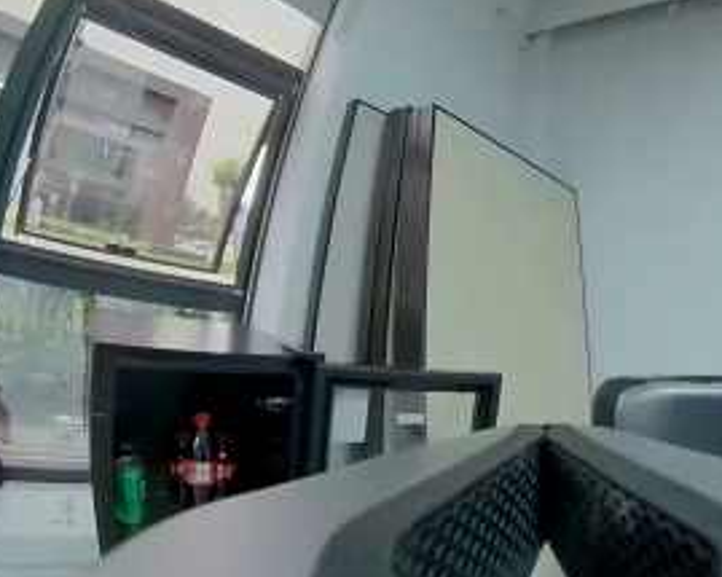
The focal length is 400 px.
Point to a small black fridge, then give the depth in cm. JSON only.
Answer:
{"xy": [194, 457], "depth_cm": 92.0}

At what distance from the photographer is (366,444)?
2.724ft

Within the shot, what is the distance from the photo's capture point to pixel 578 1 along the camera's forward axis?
60.10 inches

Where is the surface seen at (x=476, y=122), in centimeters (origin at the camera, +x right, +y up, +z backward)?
(47.9, 75.4, -169.0)

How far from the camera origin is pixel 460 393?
0.844m

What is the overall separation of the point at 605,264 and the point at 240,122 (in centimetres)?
158.9

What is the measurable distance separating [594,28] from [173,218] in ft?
6.939

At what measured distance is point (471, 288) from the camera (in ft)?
3.823

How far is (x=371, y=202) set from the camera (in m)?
1.367

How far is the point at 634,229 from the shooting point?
1359 millimetres

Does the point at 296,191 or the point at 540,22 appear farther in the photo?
the point at 540,22

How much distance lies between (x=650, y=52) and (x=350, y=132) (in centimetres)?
141.8

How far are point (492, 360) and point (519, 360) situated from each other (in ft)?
0.435

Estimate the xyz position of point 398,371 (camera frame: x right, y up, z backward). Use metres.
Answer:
(0.067, -0.160, -0.798)

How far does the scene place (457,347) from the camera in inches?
43.59

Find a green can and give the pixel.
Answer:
(130, 489)

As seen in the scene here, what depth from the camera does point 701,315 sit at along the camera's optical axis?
1.119 meters

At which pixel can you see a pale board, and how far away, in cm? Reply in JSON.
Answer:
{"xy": [489, 285], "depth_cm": 121.0}

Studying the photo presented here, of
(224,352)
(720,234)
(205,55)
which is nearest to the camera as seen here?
(224,352)

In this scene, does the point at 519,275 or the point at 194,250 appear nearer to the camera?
the point at 519,275
